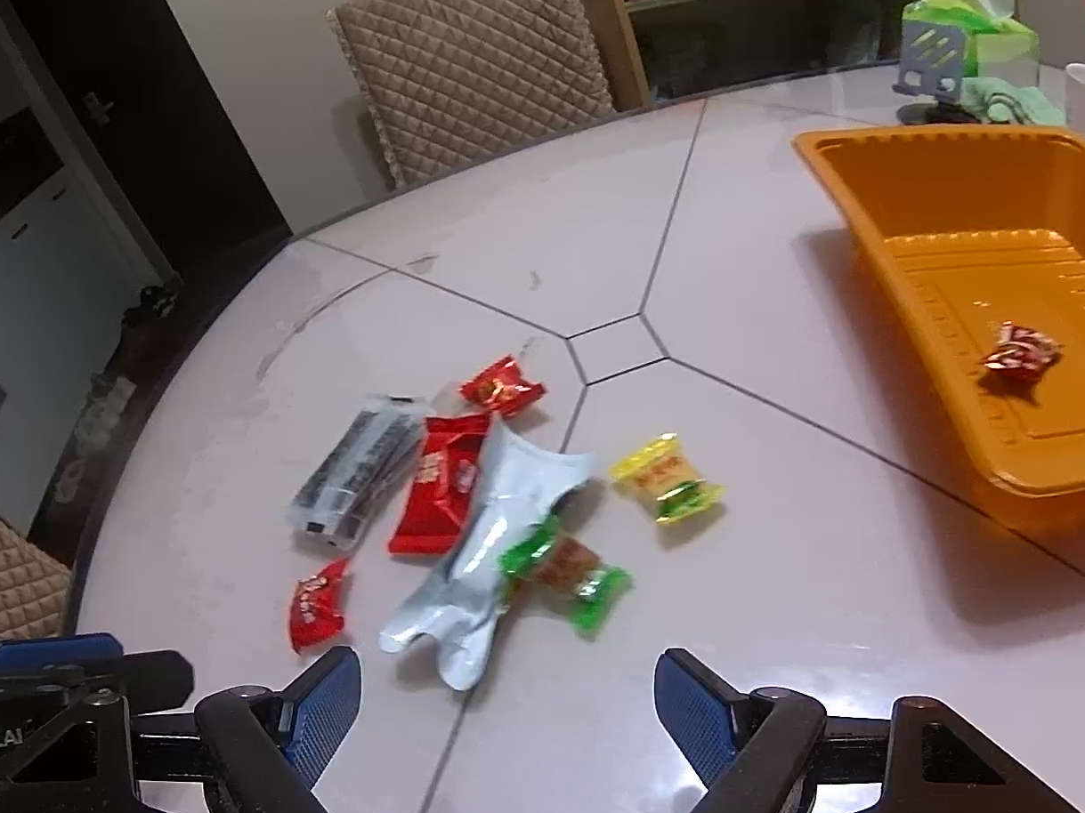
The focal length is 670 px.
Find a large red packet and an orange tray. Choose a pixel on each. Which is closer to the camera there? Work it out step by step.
Large red packet: at (446, 473), depth ≈ 28.6 cm
Orange tray: at (980, 228), depth ≈ 31.5 cm
Compare the depths: 28.6 < 31.5
Closer: large red packet
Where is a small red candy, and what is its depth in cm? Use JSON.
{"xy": [500, 389], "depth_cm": 32.5}
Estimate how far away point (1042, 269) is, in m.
0.283
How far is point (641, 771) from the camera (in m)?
0.208
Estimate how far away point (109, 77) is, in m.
2.110
